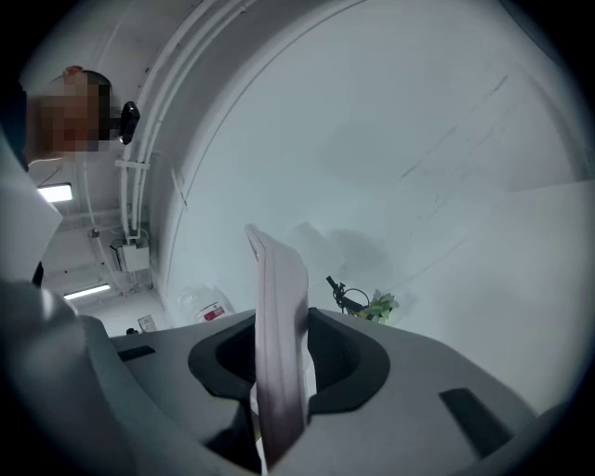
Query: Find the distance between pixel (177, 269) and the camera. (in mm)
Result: around 1438 millimetres
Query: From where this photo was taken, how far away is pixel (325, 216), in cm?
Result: around 52.9 centimetres
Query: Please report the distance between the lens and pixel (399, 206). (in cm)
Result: around 39.8 centimetres
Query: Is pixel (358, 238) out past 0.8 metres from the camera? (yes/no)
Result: no
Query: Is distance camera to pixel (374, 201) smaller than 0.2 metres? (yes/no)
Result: no
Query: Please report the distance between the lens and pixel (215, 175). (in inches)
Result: around 33.0 inches
